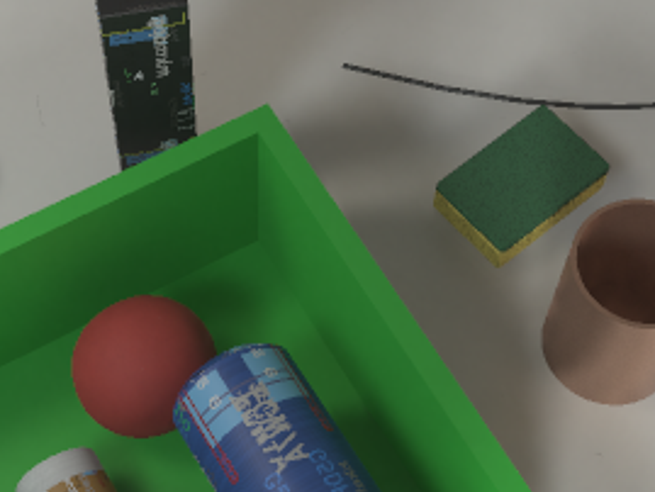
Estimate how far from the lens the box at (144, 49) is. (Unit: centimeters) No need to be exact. 83 centimeters
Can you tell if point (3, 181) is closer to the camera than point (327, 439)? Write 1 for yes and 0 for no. 0
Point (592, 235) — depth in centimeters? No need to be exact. 88 centimeters
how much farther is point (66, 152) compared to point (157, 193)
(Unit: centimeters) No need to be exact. 14 centimeters
